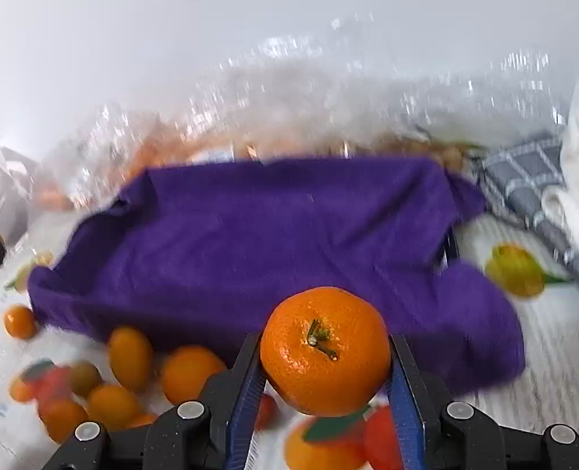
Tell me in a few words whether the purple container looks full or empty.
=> It looks empty.
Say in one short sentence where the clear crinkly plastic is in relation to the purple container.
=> The clear plastic is behind the purple container.
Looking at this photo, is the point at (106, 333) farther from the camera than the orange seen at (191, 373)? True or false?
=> True.
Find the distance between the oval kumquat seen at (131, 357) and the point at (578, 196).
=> 34.3 centimeters.
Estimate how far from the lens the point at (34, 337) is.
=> 25.5 centimeters.
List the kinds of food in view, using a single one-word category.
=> Fruit
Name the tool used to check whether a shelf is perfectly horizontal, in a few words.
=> A spirit level
